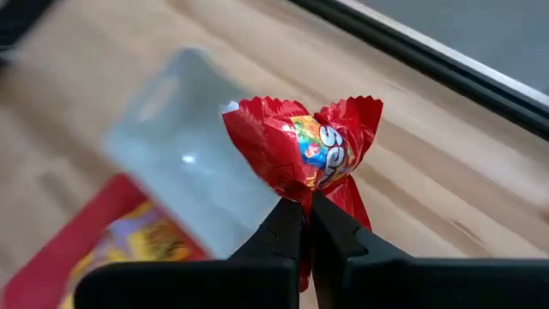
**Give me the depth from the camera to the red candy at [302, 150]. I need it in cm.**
About 9.6 centimetres.

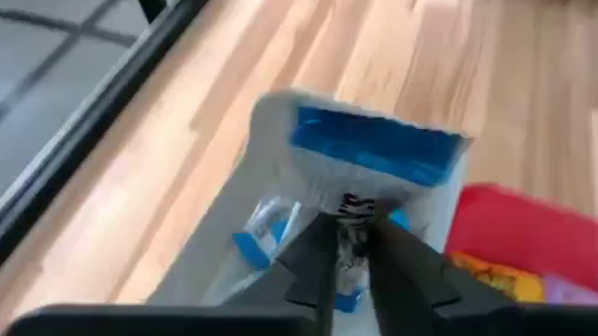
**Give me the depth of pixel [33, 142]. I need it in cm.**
About 153.4 centimetres.

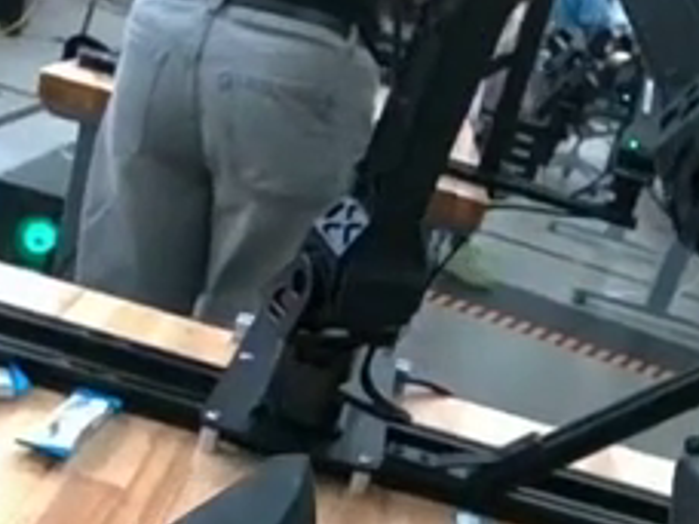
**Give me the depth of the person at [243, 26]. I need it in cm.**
About 108.3 centimetres.

